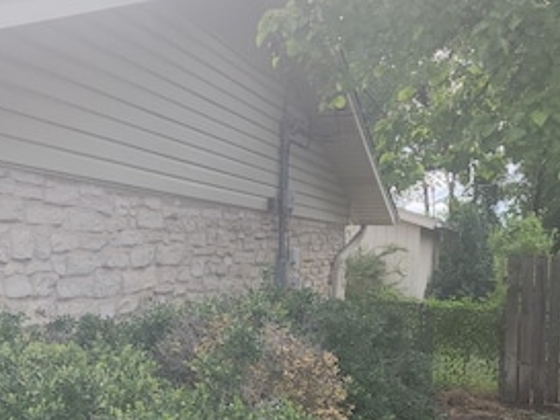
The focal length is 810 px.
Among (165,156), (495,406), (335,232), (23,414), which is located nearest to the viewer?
(23,414)

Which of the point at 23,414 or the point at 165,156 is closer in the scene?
the point at 23,414

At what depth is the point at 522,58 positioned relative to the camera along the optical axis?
5200 millimetres

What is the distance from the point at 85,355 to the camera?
3.16 m

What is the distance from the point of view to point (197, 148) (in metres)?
7.90

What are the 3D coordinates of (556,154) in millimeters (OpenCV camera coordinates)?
(1613, -303, 5154)

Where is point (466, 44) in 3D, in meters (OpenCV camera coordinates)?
(1.27, -1.13, 6.06)

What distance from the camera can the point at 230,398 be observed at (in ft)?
11.6

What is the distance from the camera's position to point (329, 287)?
12.6 m

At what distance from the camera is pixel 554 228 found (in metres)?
19.4

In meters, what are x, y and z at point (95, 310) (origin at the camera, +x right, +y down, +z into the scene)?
(-1.41, 0.77, 6.04)

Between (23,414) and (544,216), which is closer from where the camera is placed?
(23,414)

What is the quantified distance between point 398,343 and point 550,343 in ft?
17.6

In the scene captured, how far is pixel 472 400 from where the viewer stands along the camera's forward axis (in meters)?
10.4

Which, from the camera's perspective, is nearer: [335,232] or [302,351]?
[302,351]

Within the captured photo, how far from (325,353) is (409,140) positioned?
5949mm

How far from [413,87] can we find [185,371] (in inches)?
153

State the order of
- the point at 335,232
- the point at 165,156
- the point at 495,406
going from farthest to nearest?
the point at 335,232 > the point at 495,406 > the point at 165,156

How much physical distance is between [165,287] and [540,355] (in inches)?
207

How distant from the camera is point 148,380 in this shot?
117 inches

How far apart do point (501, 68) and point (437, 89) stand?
10.1 feet

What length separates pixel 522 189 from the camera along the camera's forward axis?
29.1m

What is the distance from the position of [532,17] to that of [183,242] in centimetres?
376
